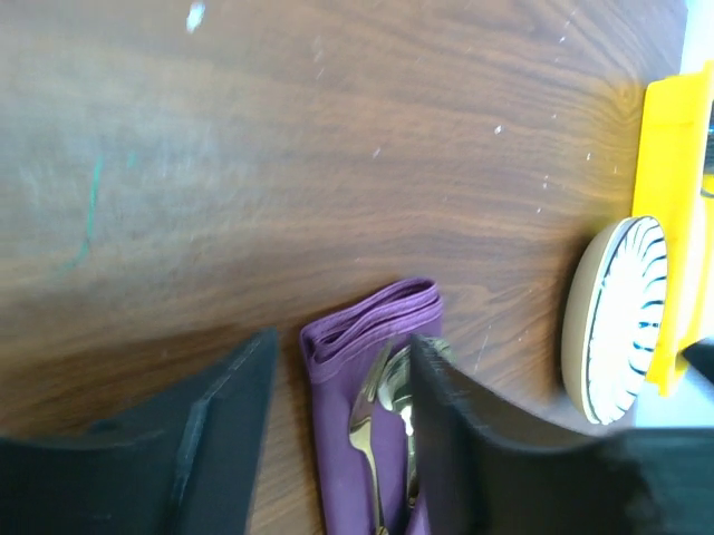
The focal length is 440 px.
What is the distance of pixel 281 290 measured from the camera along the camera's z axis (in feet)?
0.55

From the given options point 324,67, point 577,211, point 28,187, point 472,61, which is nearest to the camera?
point 28,187

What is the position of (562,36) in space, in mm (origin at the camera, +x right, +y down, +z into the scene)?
(146, -173, 316)

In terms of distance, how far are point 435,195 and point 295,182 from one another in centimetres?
9.1

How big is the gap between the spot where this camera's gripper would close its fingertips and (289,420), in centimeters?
5.2

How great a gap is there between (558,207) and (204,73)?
29.9 centimetres

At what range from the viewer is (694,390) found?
685mm

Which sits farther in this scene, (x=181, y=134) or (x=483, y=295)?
(x=483, y=295)

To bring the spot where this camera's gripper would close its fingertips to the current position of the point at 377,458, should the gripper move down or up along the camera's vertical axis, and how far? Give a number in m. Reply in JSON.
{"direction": "down", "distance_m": 0.062}

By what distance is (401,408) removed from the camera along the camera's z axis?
201mm

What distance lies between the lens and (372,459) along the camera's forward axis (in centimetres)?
19.7

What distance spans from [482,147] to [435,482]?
0.21 meters

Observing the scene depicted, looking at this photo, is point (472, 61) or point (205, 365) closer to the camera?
point (205, 365)

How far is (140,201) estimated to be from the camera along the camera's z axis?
12.6cm

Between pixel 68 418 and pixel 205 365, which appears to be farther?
pixel 205 365

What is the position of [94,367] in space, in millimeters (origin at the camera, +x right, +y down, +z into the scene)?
(-77, 28, 123)

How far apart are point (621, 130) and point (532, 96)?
0.22 m

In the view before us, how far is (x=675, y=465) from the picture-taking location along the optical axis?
3.2cm

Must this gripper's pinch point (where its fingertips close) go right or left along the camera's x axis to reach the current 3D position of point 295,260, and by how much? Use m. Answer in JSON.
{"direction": "left", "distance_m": 0.019}

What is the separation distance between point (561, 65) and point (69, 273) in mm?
343

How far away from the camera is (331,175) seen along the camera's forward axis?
177mm

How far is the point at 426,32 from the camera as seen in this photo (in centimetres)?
20.7

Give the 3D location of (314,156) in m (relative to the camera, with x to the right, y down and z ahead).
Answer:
(-0.020, -0.045, 0.169)

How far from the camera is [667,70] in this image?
1.815 ft

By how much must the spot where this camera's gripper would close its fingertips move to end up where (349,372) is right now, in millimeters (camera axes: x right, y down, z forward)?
(2, 17, 28)

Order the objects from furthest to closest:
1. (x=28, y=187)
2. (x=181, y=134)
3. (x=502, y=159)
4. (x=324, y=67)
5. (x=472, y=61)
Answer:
(x=502, y=159) > (x=472, y=61) > (x=324, y=67) > (x=181, y=134) > (x=28, y=187)

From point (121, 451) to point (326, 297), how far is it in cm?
13.3
